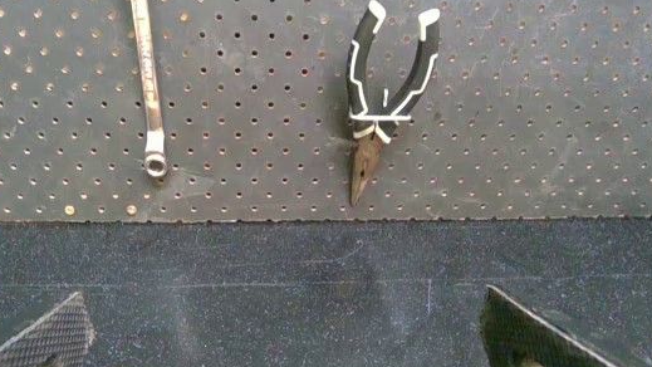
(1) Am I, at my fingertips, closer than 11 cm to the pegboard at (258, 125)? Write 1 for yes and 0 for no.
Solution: 0
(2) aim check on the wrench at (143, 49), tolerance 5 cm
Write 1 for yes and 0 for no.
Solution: 0
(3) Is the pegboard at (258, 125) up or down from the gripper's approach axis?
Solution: down
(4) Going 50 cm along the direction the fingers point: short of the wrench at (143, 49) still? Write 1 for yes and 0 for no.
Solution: 0
